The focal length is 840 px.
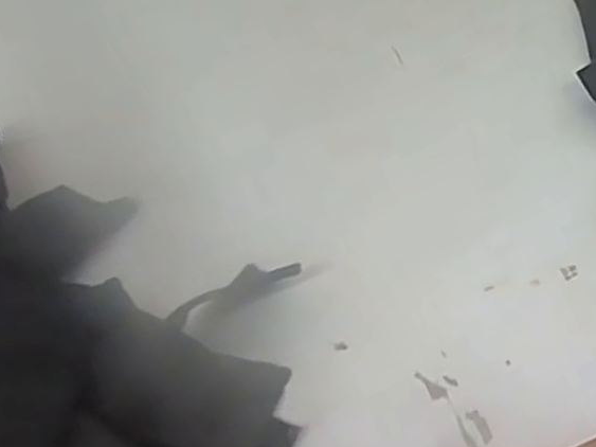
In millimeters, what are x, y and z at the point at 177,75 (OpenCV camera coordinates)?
(-74, -100, 602)

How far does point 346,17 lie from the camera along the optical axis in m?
0.582

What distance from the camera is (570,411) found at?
39.8 cm

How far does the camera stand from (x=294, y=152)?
52.4cm

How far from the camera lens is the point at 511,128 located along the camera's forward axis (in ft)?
1.574

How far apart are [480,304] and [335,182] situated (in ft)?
0.392

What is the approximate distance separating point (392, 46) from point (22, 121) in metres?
0.239

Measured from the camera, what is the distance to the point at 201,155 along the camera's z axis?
0.544m

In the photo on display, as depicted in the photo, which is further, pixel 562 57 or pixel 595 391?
pixel 562 57

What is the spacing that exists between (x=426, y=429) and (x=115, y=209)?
227mm

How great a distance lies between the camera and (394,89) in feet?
1.725

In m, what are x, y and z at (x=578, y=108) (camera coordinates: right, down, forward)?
(0.165, -0.068, 0.470)

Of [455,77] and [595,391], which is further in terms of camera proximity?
[455,77]

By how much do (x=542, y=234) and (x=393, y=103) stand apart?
0.133 m

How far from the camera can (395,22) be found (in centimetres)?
56.3

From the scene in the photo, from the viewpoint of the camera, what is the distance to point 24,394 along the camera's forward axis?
421 mm

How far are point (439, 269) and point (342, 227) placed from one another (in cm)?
6.5

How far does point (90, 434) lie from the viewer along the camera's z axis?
41.6 centimetres

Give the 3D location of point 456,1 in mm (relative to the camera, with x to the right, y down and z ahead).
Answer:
(108, -151, 556)

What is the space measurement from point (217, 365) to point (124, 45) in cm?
27.9
